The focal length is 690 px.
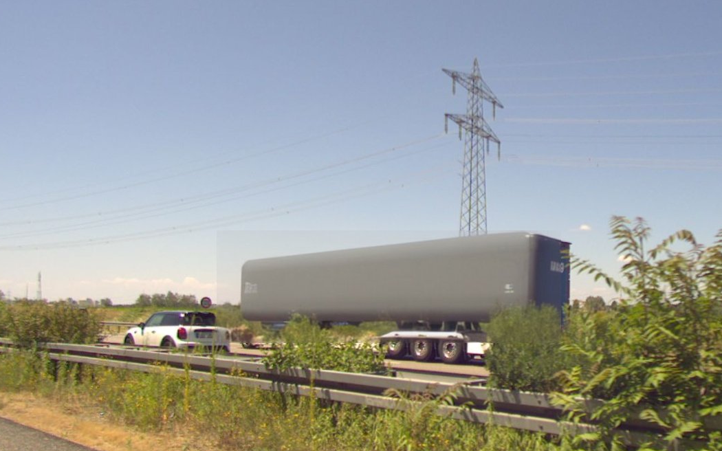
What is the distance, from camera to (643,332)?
4891 mm

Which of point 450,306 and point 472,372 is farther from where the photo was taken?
point 450,306

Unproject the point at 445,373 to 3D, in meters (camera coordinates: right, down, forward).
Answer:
(0.86, 1.46, 6.86)

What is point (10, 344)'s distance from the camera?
14892 mm

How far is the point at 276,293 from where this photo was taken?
1160 inches

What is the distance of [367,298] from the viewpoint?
2495cm

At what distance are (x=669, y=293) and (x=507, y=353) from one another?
1.45m

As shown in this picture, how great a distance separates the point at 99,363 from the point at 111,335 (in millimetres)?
2692

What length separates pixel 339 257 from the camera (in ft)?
86.8

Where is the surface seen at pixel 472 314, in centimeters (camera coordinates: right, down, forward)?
(349, 270, 2107)

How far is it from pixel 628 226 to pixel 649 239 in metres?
0.39

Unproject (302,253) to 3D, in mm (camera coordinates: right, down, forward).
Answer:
(-2241, 1112, 27884)

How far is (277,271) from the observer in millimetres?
29634

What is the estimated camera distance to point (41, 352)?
45.7 feet

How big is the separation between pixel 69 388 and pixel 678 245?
1117 cm

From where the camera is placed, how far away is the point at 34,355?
14.1m

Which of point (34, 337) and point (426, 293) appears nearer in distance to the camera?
point (34, 337)

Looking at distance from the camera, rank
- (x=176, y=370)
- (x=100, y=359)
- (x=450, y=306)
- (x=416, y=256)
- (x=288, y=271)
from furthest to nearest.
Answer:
(x=288, y=271) → (x=416, y=256) → (x=450, y=306) → (x=100, y=359) → (x=176, y=370)

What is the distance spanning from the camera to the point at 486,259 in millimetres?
20887

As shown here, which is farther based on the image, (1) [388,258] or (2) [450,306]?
(1) [388,258]

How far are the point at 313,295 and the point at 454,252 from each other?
24.8 feet

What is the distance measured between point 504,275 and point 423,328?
372 cm

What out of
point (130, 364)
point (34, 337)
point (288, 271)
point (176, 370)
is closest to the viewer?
point (176, 370)
